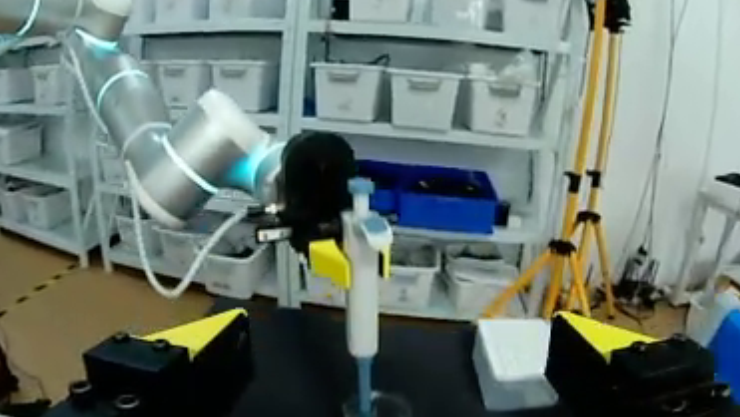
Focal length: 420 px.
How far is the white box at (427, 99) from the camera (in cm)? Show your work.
Actual span ≈ 25.0 cm
Endpoints: (391, 97), (455, 102)
Span in the image = √((455 - 391)² + (102 - 97)²) = 64 px
Distance = focal length · actual span / span in the image = 420 · 25.0 / 64 = 164.1 cm
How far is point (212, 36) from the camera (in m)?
2.142
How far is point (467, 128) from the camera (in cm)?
174.7
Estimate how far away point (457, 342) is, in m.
0.614
